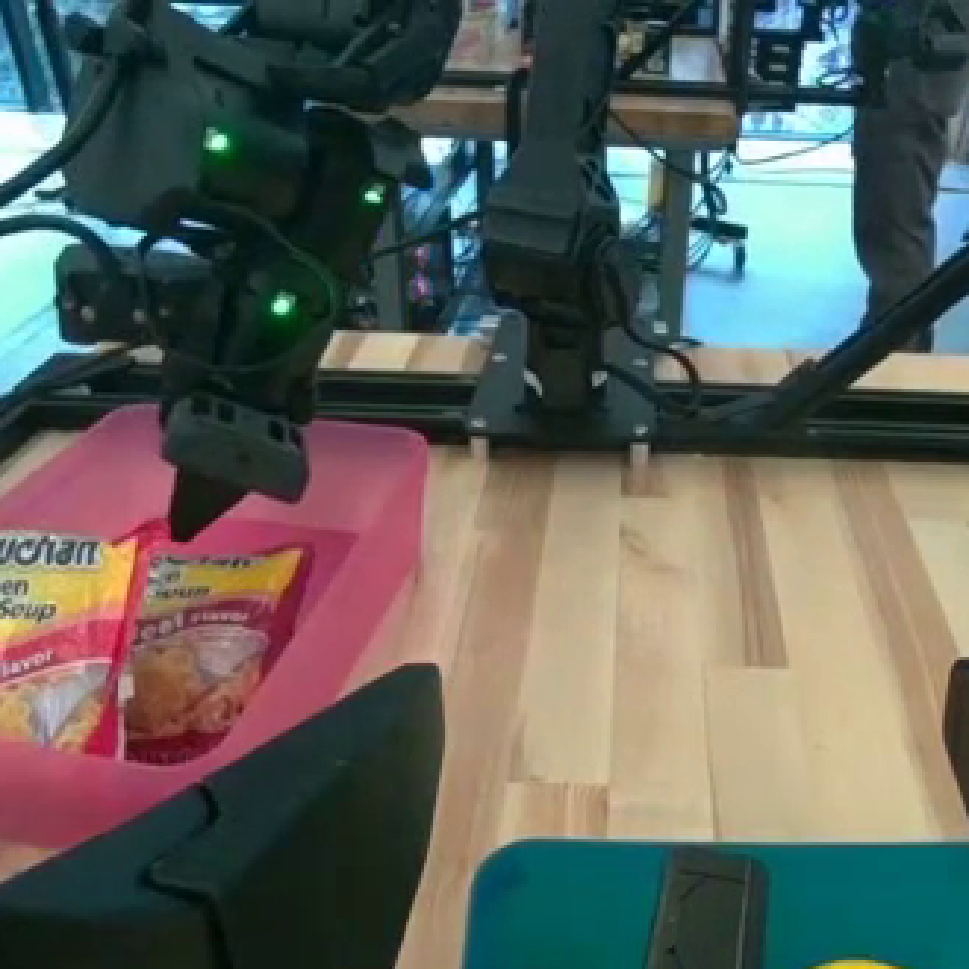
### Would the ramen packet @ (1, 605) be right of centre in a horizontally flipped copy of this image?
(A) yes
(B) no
A

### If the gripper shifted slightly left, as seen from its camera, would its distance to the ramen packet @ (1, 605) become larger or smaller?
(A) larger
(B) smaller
B

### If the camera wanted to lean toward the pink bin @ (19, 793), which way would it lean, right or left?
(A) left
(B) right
A

